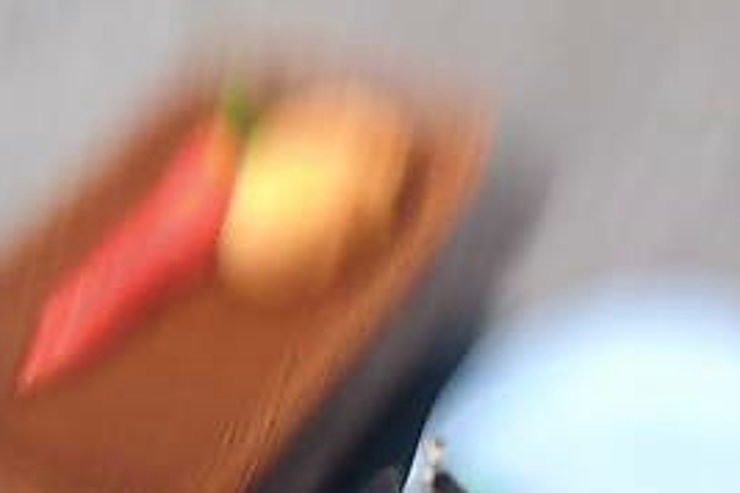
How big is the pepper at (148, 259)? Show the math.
Real span ≈ 14.6 cm
Opposite edges: (41, 383), (239, 156)
Span in pixels = √((239 - 41)² + (383 - 156)²) = 301 px
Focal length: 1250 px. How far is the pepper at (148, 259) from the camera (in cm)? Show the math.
Distance = focal length × real span / span in pixels = 1250 × 14.6 / 301 = 60.6 cm
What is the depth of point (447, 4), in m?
0.801
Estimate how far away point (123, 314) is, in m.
0.603
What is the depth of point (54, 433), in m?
0.573
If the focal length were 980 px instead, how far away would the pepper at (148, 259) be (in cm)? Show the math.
Distance = focal length × real span / span in pixels = 980 × 14.6 / 301 = 47.5 cm
